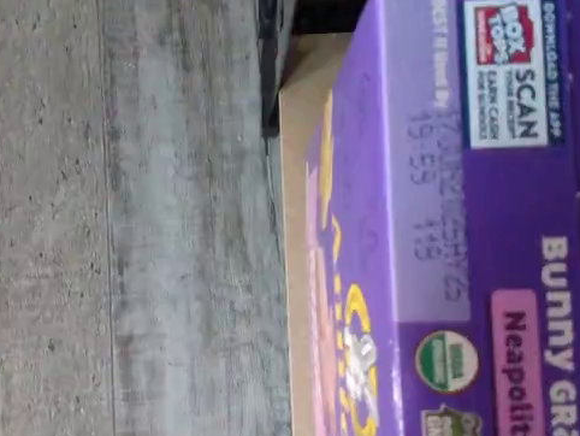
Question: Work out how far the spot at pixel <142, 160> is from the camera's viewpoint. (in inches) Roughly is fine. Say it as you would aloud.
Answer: Fifteen inches.

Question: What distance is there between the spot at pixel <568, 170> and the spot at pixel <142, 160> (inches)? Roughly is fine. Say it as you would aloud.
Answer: Twelve inches.

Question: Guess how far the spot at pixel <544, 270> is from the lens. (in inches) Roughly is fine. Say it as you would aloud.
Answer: Five inches.

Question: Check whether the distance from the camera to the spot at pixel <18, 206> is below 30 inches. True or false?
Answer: True.

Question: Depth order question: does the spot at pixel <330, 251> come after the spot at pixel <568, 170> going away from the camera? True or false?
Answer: True.

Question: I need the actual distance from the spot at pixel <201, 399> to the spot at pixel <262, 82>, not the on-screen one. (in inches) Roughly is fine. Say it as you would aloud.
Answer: Seven inches.

